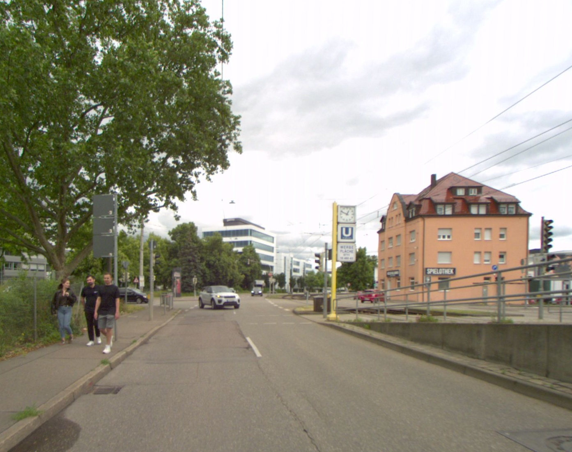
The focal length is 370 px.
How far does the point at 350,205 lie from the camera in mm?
16195

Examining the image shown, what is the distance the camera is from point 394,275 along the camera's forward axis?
2473 inches

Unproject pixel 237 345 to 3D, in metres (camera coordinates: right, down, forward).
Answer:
(-1.29, 3.13, 9.47)

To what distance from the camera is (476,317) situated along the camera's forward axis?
20008mm

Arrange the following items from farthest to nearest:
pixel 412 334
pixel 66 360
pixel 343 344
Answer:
pixel 343 344 > pixel 412 334 > pixel 66 360

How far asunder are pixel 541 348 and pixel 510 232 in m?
57.2

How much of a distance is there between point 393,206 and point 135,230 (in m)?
47.2

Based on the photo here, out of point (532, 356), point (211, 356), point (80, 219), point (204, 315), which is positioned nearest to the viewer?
point (532, 356)

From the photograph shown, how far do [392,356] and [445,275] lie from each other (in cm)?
5108

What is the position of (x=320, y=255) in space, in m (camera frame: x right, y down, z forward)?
(1.39, 1.38, 17.33)

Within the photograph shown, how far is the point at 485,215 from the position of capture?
2247 inches

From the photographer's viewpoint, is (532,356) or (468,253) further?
(468,253)

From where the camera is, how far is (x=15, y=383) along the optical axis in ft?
16.5

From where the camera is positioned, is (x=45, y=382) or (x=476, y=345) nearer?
(x=45, y=382)

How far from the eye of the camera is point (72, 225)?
22113mm

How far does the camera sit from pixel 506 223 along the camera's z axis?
188ft

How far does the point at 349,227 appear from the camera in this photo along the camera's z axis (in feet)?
52.8

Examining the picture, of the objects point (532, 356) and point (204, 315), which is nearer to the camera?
point (532, 356)

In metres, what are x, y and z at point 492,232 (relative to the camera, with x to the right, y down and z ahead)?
(26.69, 1.50, 57.11)

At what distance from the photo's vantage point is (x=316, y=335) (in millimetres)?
11531

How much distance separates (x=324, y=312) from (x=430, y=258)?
1657 inches

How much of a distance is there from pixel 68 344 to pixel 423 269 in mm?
52563

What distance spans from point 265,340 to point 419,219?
49811mm
